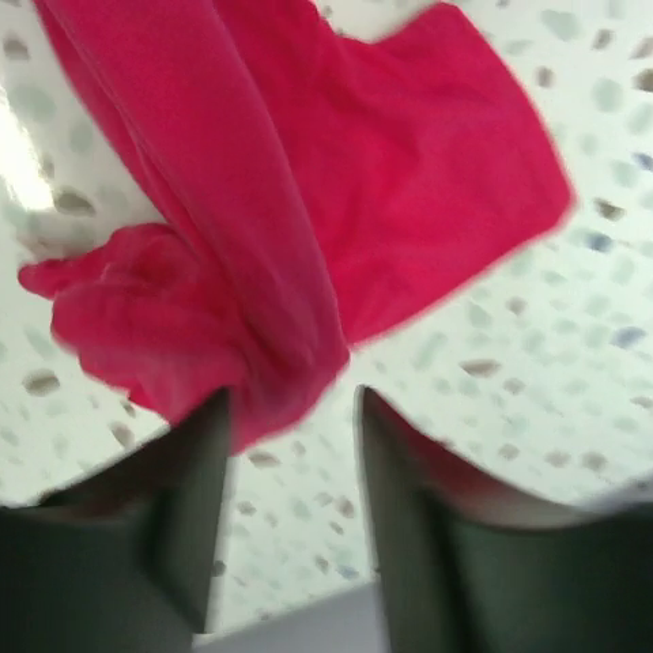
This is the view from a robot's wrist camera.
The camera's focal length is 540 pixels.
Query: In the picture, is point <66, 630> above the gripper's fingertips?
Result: No.
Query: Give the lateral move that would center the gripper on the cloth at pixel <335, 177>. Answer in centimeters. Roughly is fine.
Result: Right: 2 centimeters.
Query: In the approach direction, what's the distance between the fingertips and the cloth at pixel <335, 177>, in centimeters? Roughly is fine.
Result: Approx. 17 centimeters.
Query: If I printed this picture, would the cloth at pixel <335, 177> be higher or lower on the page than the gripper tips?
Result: Higher.
